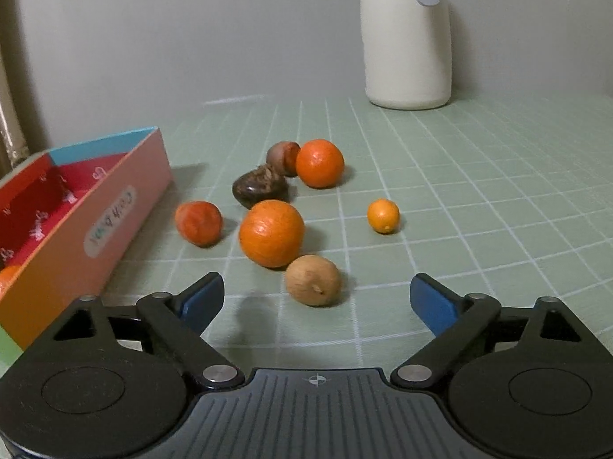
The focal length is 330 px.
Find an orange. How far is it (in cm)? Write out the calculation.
Position in the image: (272, 230)
Edge pixels: (264, 266), (278, 200)
Apparent size = √((278 - 264)² + (266 - 200)²) = 67 px
True size ≈ 3.8 cm
Distance = focal length · true size / apparent size = 330 · 3.8 / 67 = 18.7 cm
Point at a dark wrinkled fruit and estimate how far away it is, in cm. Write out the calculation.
Position in the image: (259, 184)
Edge pixels: (232, 192), (285, 179)
Apparent size = √((285 - 232)² + (192 - 179)²) = 55 px
True size ≈ 4.1 cm
Distance = focal length · true size / apparent size = 330 · 4.1 / 55 = 24.6 cm
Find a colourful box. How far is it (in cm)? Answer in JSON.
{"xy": [65, 184], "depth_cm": 30.8}
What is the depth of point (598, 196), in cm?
20.5
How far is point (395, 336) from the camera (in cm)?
13.9
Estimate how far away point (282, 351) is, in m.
0.139
